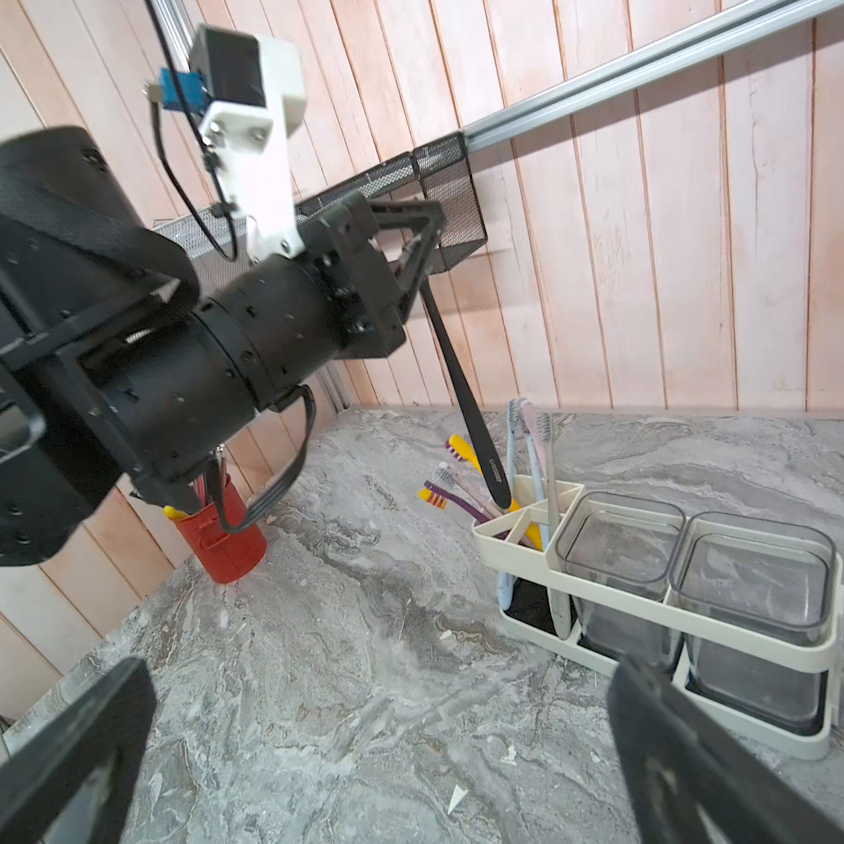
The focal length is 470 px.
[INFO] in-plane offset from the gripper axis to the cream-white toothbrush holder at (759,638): 21.3 centimeters right and 13.8 centimeters down
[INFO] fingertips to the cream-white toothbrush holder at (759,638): 28.4 centimeters
